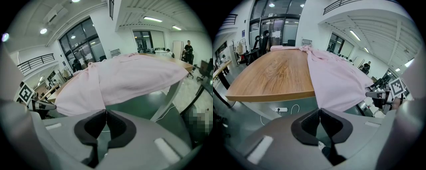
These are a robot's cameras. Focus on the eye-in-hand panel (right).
Of the two, the power strip at (278, 109) and point (301, 81), which is closest to the camera? Answer in a sentence. In the comparison between the power strip at (278, 109) and point (301, 81), the closer to the camera is point (301, 81).
what depth is point (288, 44) at
In cm, please. Answer in a sentence. From where the picture was taken, point (288, 44) is about 246.0 centimetres away.
What depth would a depth sensor at the camera report for point (282, 112) (cm)? Tell me briefly. Point (282, 112) appears at a camera distance of 64.3 centimetres.
what is distance of point (358, 58) to the camera
In cm, please. Tell me briefly. Along the camera's viewing axis, point (358, 58) is 475.7 centimetres out.
I'd like the distance from the camera to point (275, 69). In cm, please. Tell me briefly. Point (275, 69) appears at a camera distance of 13.5 centimetres.
